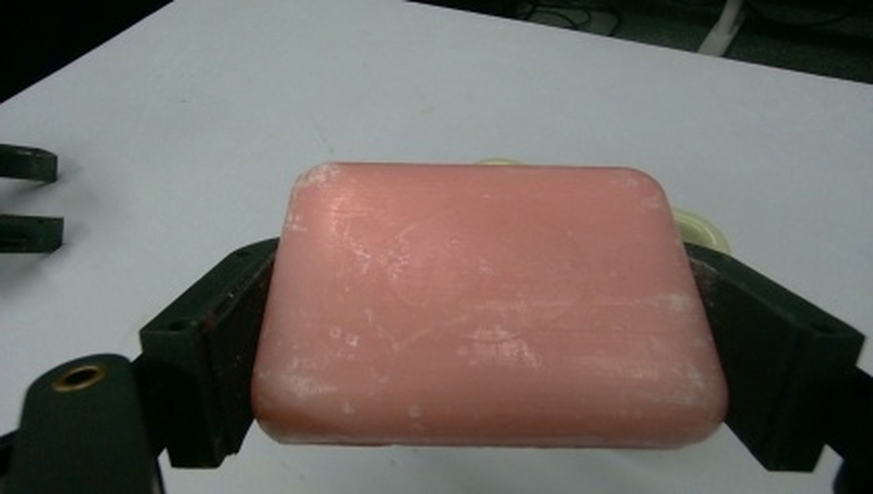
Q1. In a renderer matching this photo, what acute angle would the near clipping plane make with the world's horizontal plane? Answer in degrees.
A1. Approximately 36 degrees

